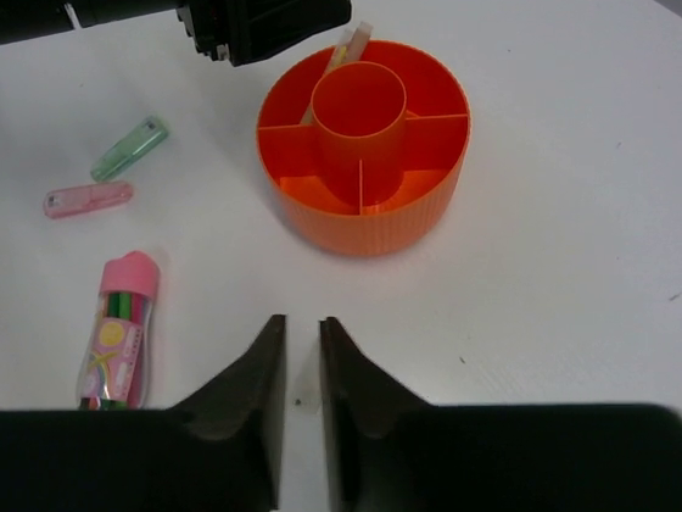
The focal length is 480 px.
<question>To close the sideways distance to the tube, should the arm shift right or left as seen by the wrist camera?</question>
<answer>Left</answer>
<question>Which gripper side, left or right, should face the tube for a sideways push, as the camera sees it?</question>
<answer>Left</answer>
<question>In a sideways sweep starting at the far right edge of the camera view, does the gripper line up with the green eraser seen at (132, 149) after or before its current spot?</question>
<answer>After</answer>
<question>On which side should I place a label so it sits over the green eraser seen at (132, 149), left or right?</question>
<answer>Left</answer>
